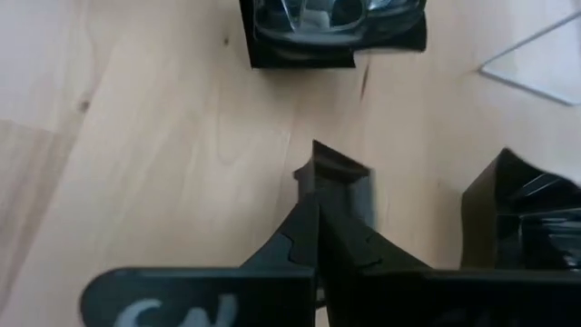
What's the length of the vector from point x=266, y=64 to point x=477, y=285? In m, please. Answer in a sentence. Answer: I get 0.129m.
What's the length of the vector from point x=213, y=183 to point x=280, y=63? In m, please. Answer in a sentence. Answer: I get 0.066m.
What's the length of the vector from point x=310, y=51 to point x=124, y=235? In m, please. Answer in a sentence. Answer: I get 0.113m.
